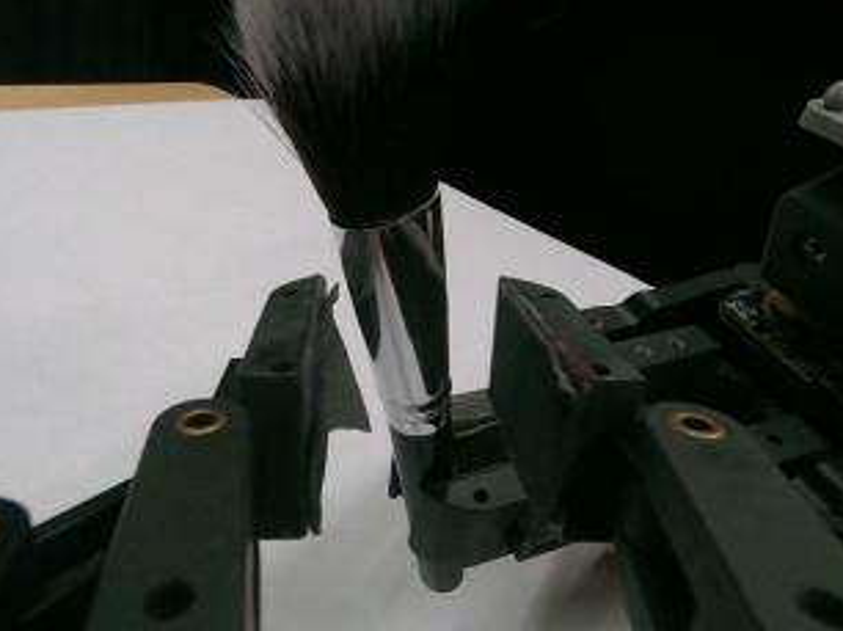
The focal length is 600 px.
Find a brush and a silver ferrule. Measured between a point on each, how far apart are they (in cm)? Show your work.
Brush: at (351, 45), depth ≈ 6.3 cm
Silver ferrule: at (389, 254), depth ≈ 8.1 cm
Offset in the image plane ≈ 2.1 cm
Depth offset = 8.1 - 6.3 = 1.8 cm
Distance = √(offset in the image plane² + depth offset²) = √(2.1² + 1.8²) = 2.8 cm
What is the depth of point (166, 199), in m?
0.357
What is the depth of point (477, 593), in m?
0.196
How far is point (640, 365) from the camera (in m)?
0.147
